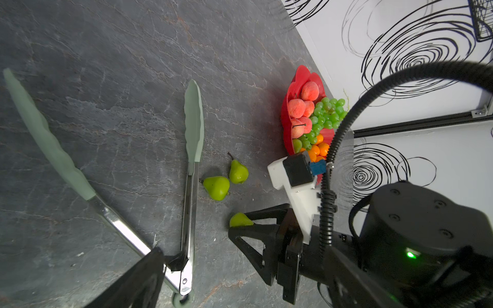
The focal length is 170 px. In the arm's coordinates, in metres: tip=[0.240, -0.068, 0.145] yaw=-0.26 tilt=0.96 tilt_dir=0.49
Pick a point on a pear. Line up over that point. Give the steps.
Pear: at (216, 184)
Going straight down, the gripper lands at: (155, 216)
Gap right in the image ≈ 0.064 m
Gap up in the image ≈ 0.032 m
Image right, in the arm's axes = (cos(yaw), sin(yaw)) = (cos(-0.26), sin(-0.26)) = (0.966, -0.257)
Image up, in the arm's axes = (-sin(yaw), cos(yaw)) = (0.257, 0.966)
Move = gap right * image right + gap up * image up = 0.064 * (0.966, -0.257) + 0.032 * (0.257, 0.966) = (0.070, 0.014) m
New position = tip + move = (0.240, -0.068) + (0.070, 0.014) = (0.310, -0.054) m
Length of the move = sqrt(0.070^2 + 0.014^2) = 0.071 m
Already lined up (within 0.02 m)? 0.071 >= 0.02, so no
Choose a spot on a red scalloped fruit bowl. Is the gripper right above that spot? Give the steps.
Red scalloped fruit bowl: at (303, 76)
Going straight down, the gripper lands at: (155, 216)
Gap right in the image ≈ 0.291 m
Gap up in the image ≈ 0.256 m
Image right, in the arm's axes = (cos(yaw), sin(yaw)) = (cos(-0.26), sin(-0.26)) = (0.966, -0.257)
Image up, in the arm's axes = (-sin(yaw), cos(yaw)) = (0.257, 0.966)
Move = gap right * image right + gap up * image up = 0.291 * (0.966, -0.257) + 0.256 * (0.257, 0.966) = (0.347, 0.173) m
New position = tip + move = (0.240, -0.068) + (0.347, 0.173) = (0.587, 0.105) m
Length of the move = sqrt(0.347^2 + 0.173^2) = 0.388 m
Lined up (within 0.02 m)? 0.388 >= 0.02, so no
